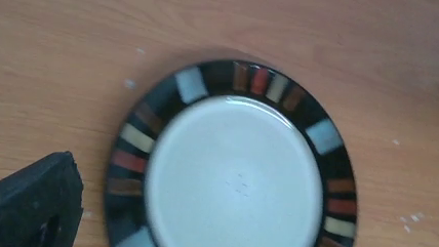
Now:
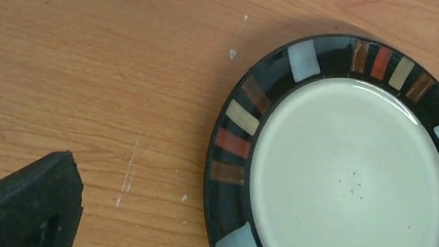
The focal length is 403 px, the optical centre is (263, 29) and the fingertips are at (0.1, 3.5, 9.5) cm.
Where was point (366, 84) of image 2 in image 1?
[248, 99]
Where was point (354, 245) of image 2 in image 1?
[241, 235]
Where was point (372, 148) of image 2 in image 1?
[255, 152]
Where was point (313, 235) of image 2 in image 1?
[204, 230]
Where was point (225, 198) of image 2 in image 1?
[122, 208]
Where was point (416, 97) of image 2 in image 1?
[292, 107]
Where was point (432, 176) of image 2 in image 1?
[306, 171]
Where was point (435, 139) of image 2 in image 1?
[308, 140]
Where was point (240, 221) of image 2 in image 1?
[137, 226]
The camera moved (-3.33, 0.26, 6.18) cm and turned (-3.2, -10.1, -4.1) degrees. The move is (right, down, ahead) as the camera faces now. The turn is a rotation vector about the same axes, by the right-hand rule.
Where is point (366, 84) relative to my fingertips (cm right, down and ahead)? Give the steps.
Match in image 1: (248, 99)
Lens distortion: small
Without the rotation = (248, 99) rotated by (3.2, 10.1, 4.1) degrees = (315, 78)
Shift in x = 315 - 366 = -51 px
Pixels from centre = 315 - 263 = 52 px
Depth = (focal length × move right - pixels from centre × move ahead) / shift = (403 × (-3.33) - 52 × 6.18) / (-51) = (-1341.99 - 321.36) / (-51) = -1663.35 / (-51) = 32.6 cm
Right of the camera = (x - centre x) × depth / focal length = (366 - 263) × 32.6 / 403 = 8.3 cm
Down from the camera = (y - centre y) × depth / focal length = (84 - 29) × 32.6 / 403 = 4.4 cm
Offset = (right, down, depth) - fingertips = (8.3, 4.4, 32.6) - (0.1, 3.5, 9.5) = (8.2, 0.9, 23.1) cm
Would closing now pinch that exact spot? no
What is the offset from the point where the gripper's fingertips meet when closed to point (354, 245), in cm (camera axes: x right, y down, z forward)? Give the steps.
Match in image 1: (241, 235)
Lens distortion: small
Without the rotation = (241, 235) rotated by (3.2, 10.1, 4.1) degrees = (298, 208)
Shift in x = 298 - 354 = -56 px
Pixels from centre = 298 - 263 = 35 px
Depth = (focal length × move right - pixels from centre × move ahead) / shift = (403 × (-3.33) - 35 × 6.18) / (-56) = (-1341.99 - 216.3) / (-56) = -1558.29 / (-56) = 27.8 cm
Right of the camera ≈ 6.4 cm
Down from the camera ≈ 15.0 cm
Offset = (right, down, depth) - fingertips = (6.4, 15.0, 27.8) - (0.1, 3.5, 9.5) = (6.3, 11.5, 18.3) cm
Would closing now pinch that exact spot? no
